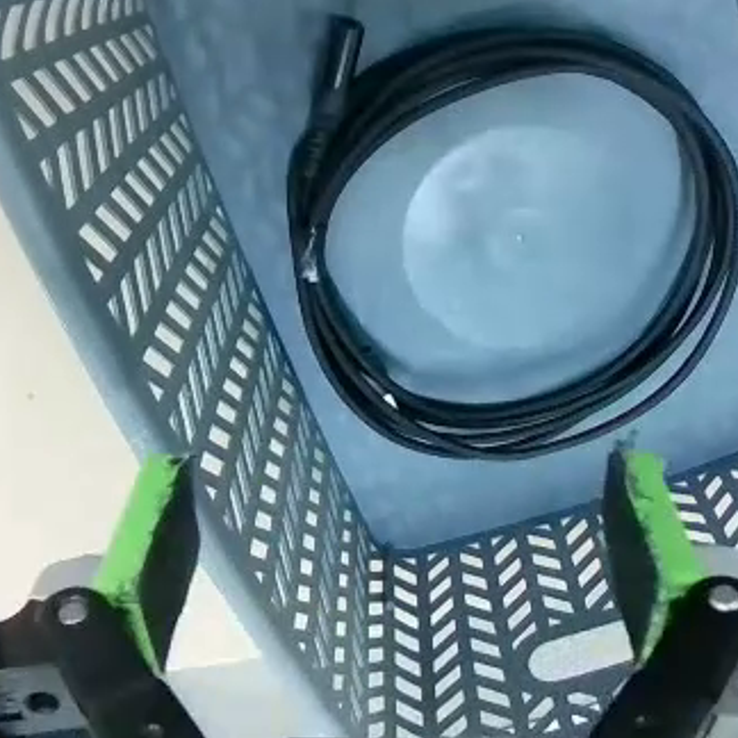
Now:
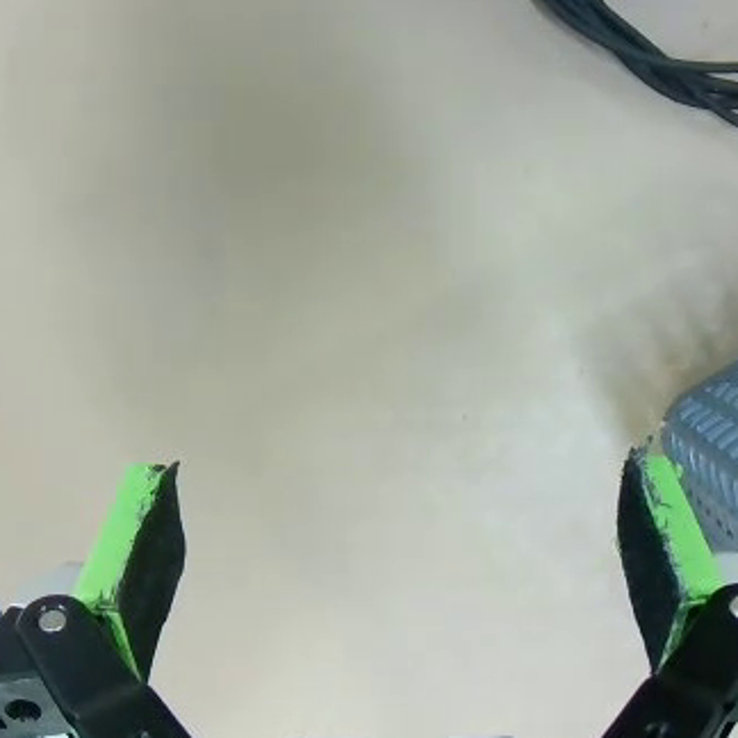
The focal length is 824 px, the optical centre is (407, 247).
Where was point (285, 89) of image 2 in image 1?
out of view
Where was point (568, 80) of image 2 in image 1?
out of view
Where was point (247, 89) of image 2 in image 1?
out of view
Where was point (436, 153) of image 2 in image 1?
out of view
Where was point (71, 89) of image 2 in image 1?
out of view
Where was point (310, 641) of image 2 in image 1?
out of view
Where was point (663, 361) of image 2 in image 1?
out of view
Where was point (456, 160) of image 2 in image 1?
out of view
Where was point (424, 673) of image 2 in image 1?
out of view
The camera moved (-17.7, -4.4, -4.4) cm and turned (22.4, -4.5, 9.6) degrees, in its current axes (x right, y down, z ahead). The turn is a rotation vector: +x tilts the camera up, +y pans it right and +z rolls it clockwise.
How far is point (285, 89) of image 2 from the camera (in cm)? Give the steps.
Same point in image 1: out of view, so can't triangulate
Estimated depth ≈ 31.5 cm
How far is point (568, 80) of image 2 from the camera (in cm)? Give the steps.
Same point in image 1: out of view, so can't triangulate
Estimated depth ≈ 31.8 cm
